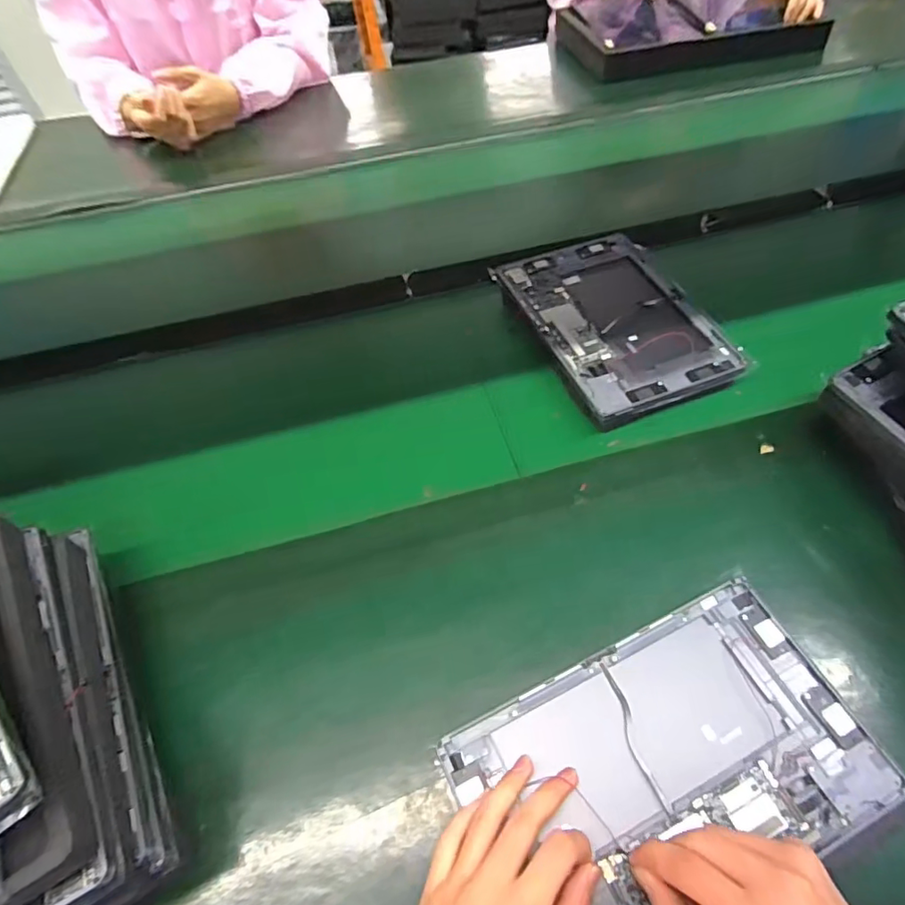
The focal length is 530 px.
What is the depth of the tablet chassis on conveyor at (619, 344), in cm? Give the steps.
Opposite edges: (491, 271), (747, 367)
True span ≈ 29.3 cm
Apparent span = sqrt((747 - 491)^2 + (367 - 271)^2) = 273 px
Distance = focal length * true span / apparent span = 530 * 29.3 / 273 = 56.9 cm
